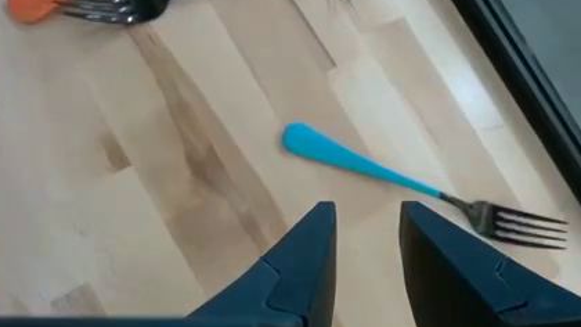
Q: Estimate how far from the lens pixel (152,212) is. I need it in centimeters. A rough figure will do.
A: ~25 centimeters
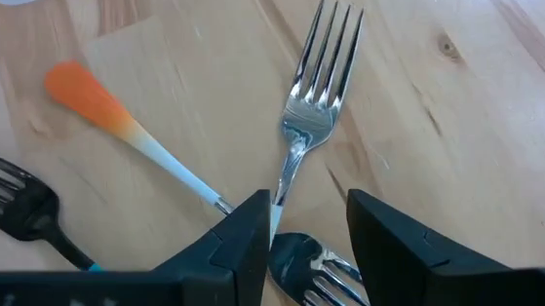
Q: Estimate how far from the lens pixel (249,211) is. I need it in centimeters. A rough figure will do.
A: ~9 centimeters
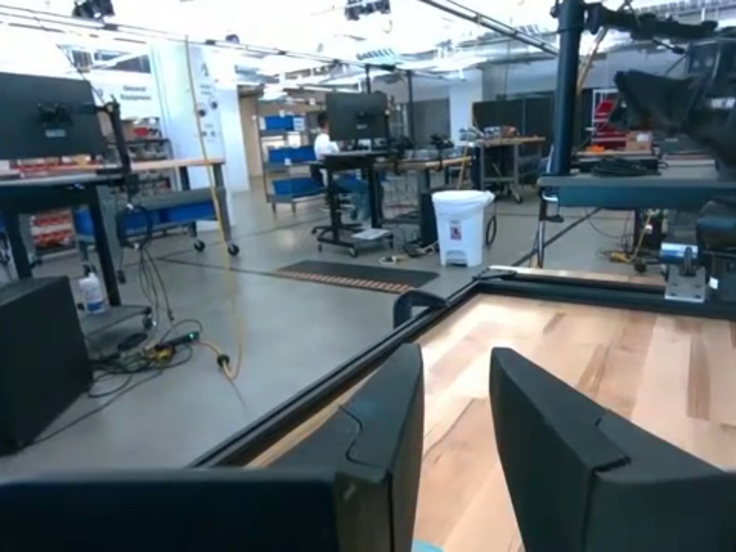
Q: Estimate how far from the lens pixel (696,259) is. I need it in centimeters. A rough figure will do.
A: ~71 centimeters
